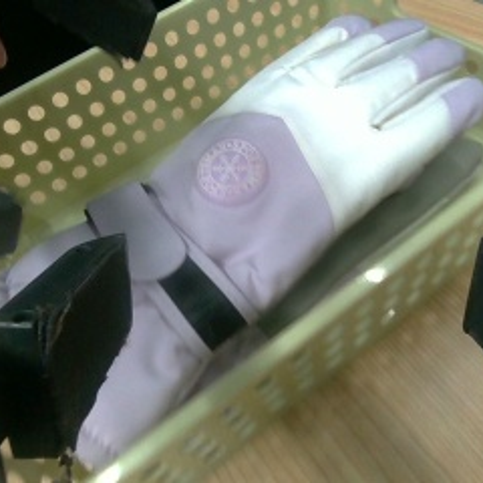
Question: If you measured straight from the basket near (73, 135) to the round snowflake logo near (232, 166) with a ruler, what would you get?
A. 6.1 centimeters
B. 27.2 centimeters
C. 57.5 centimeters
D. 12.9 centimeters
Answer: D. 12.9 centimeters

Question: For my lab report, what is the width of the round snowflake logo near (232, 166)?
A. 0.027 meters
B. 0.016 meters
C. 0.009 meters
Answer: A. 0.027 meters

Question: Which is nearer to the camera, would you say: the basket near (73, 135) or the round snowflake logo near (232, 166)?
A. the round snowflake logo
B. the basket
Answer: A. the round snowflake logo

